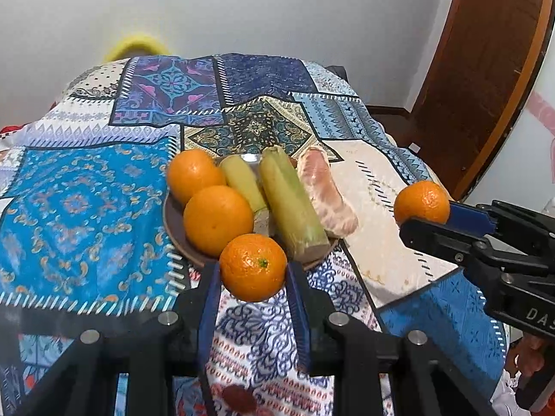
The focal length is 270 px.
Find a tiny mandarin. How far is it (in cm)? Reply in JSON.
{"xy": [253, 262], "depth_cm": 11.5}
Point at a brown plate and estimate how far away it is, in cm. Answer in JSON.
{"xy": [174, 227], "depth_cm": 25.4}
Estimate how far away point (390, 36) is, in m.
1.399
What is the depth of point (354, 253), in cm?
27.5
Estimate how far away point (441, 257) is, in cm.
10.8
